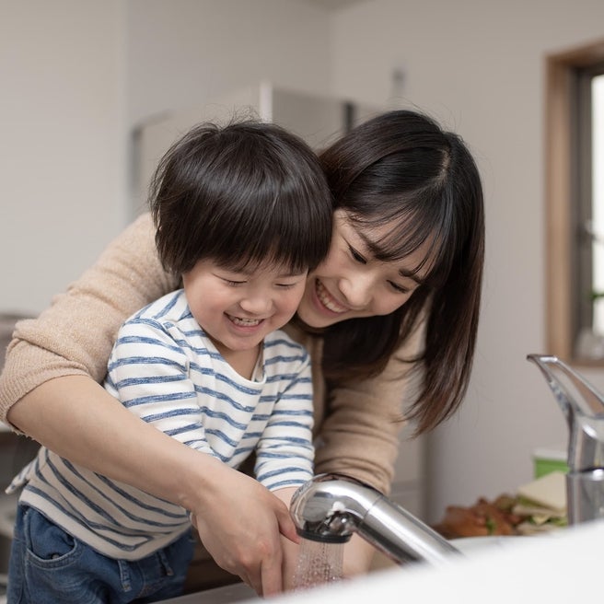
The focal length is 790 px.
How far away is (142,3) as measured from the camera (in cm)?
326

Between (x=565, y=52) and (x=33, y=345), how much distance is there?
2.62m

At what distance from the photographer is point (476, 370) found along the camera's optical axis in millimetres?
3186

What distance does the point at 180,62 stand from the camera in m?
3.39

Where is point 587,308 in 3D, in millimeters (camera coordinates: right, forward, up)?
(1103, 3055, -27)

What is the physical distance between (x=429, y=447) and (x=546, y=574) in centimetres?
301

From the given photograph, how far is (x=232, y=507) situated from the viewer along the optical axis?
0.68m

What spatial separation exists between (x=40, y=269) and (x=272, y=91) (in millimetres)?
1117

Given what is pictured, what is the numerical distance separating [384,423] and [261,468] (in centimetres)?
25

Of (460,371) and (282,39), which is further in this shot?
(282,39)

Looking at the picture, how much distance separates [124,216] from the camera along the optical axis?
127 inches

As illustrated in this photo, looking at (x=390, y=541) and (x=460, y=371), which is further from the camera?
(x=460, y=371)

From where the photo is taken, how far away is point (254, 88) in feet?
8.83

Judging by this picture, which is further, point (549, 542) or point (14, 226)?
point (14, 226)

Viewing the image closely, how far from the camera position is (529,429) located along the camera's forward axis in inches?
119

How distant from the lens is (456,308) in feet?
3.35

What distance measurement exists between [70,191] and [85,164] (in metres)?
0.13

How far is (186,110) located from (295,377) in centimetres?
222

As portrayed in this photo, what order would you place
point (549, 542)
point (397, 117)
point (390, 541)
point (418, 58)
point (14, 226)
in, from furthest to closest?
point (418, 58) → point (14, 226) → point (397, 117) → point (390, 541) → point (549, 542)

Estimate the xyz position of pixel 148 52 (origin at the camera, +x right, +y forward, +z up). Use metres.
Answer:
(-0.64, 3.29, 1.03)

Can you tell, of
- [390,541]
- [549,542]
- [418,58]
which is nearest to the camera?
[549,542]

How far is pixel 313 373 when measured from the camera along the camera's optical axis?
1.12m

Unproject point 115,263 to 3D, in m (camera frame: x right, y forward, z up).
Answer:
(-0.23, 0.98, 0.05)
